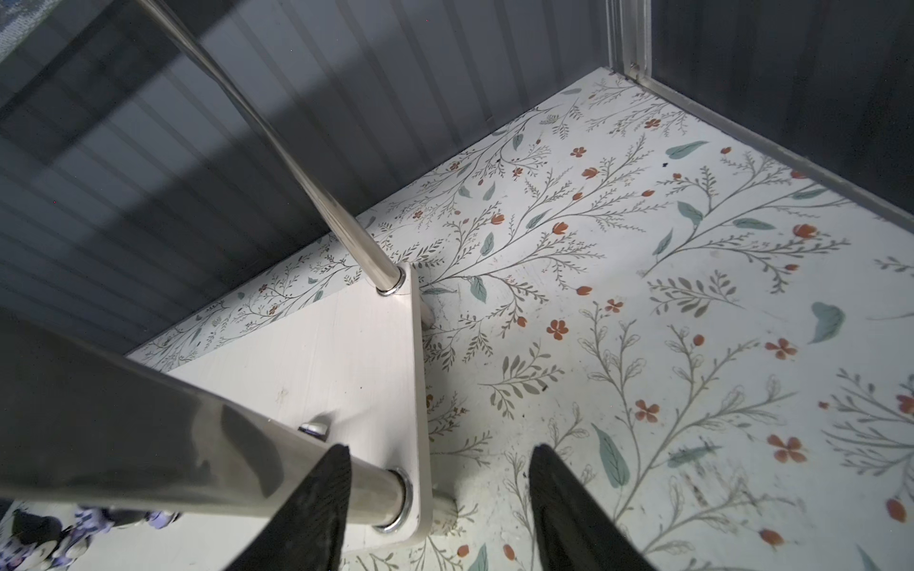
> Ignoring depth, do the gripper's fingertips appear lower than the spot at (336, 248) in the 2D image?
Yes.
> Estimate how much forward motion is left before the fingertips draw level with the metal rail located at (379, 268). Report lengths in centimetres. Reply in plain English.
Depth-wise, along the approach, the metal rail located at (379, 268) lies in front of the fingers by 18.1 cm.
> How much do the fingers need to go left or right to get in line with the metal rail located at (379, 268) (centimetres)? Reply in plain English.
To line the gripper up with the metal rail located at (379, 268), it needs to move 4.8 cm to the left.
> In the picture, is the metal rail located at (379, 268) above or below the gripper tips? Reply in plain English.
In the picture, the metal rail located at (379, 268) is above the gripper tips.
